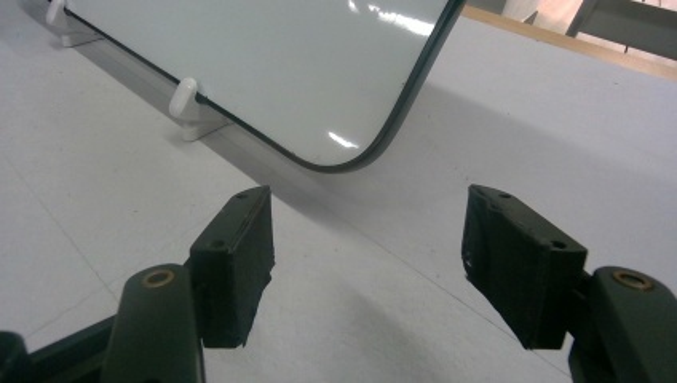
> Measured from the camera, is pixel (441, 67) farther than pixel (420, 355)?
yes
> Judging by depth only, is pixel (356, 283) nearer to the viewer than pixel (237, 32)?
yes
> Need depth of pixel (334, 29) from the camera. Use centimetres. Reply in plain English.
I'd estimate 15.3 cm.
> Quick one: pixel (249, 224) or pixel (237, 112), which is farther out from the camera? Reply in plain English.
That would be pixel (237, 112).
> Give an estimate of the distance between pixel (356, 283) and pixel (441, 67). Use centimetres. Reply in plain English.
Approximately 21.2 cm.
